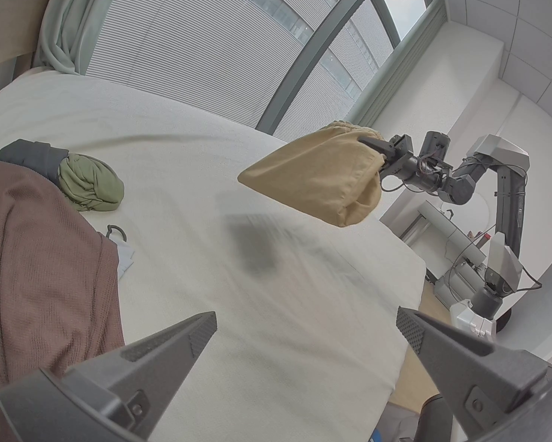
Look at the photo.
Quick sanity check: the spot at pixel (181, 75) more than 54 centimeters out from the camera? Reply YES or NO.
YES
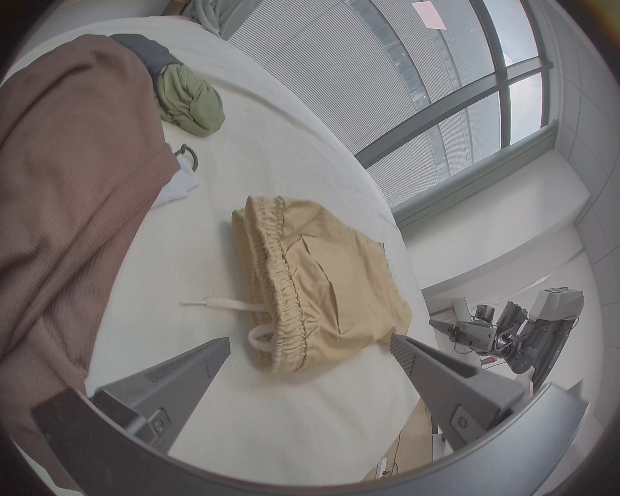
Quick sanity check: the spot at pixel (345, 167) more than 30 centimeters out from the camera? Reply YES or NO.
YES
